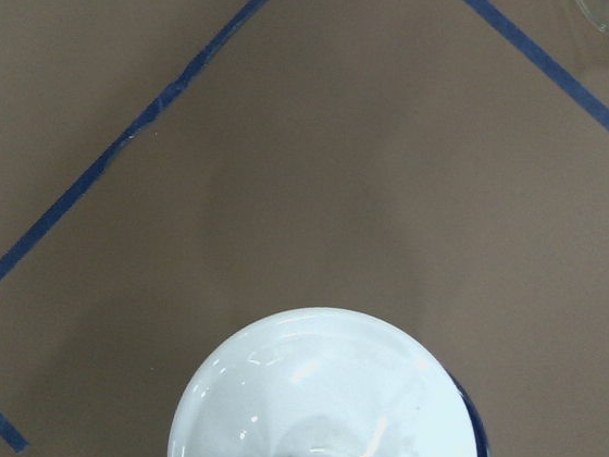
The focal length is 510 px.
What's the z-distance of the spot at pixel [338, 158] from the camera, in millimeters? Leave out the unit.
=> 310
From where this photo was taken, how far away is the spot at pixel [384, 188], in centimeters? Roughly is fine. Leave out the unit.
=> 31
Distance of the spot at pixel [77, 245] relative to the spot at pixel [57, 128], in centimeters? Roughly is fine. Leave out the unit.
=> 8
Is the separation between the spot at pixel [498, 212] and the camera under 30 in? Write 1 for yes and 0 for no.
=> 1
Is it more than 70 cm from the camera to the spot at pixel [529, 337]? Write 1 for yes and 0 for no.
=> 0
